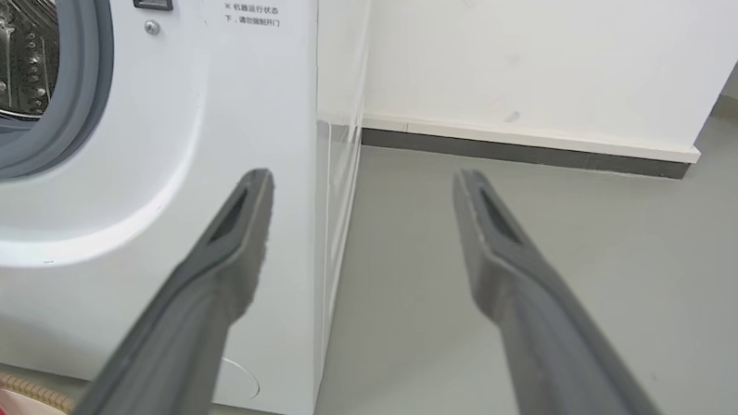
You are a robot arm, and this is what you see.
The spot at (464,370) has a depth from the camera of 24.4 inches.
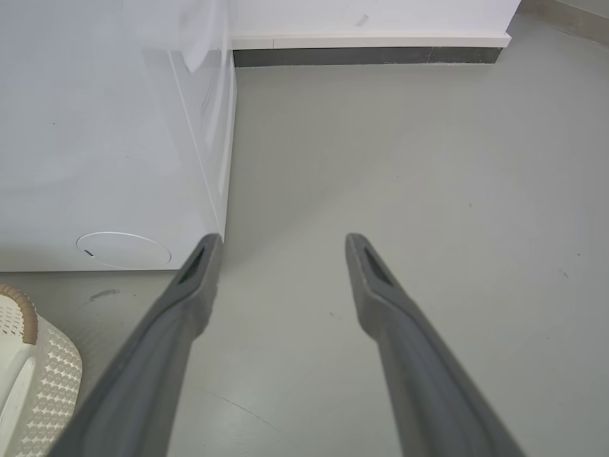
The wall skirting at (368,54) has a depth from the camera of 31.5 inches.
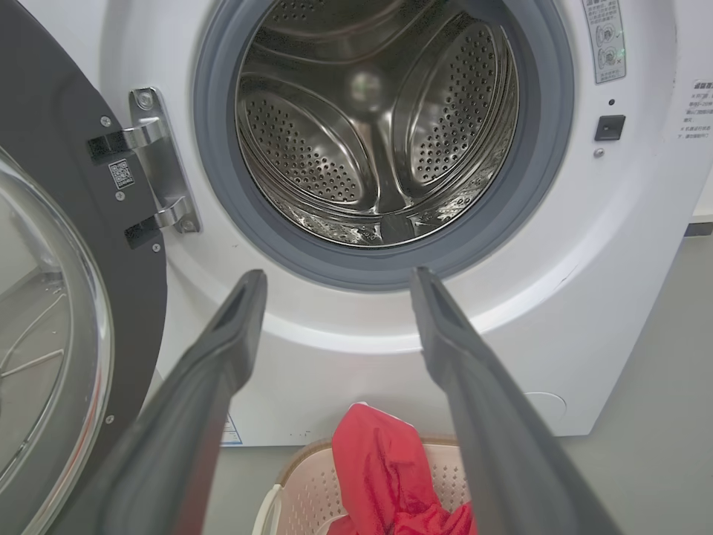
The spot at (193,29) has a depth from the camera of 11.2 inches.
